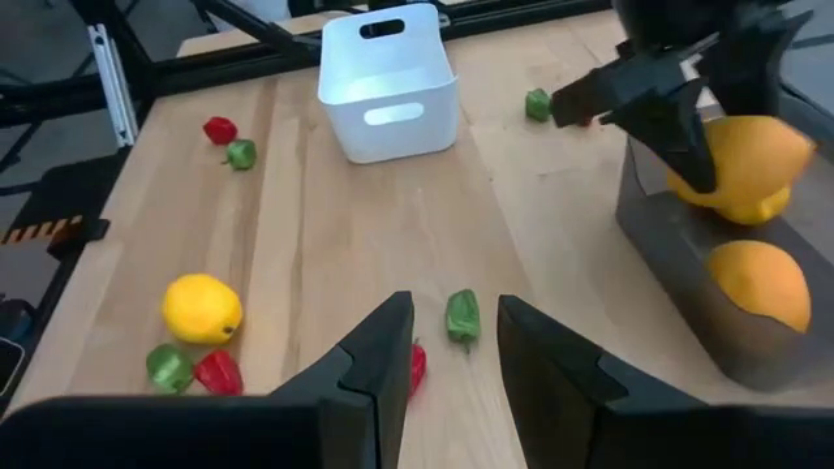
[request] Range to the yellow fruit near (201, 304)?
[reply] Looks like 31.3 centimetres.
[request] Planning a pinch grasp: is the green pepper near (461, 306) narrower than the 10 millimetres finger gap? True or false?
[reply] false
